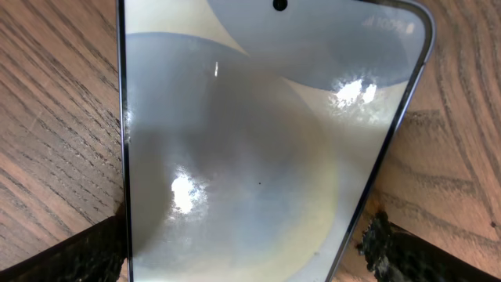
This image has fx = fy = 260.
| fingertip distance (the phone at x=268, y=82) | 5.7 centimetres. |
